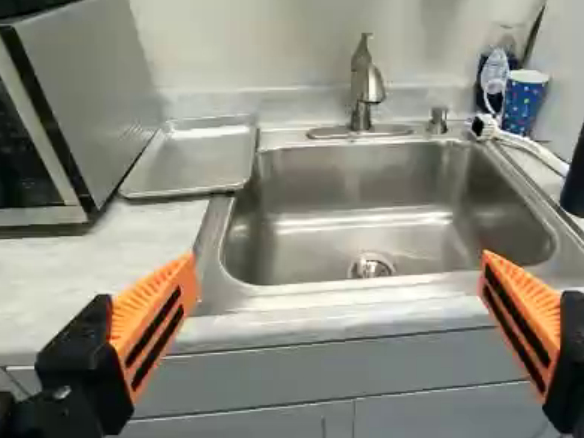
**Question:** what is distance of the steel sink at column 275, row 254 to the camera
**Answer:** 83.1 cm

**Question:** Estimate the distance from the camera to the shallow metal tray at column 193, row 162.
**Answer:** 78.3 cm

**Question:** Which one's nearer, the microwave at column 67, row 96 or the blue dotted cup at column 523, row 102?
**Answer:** The microwave

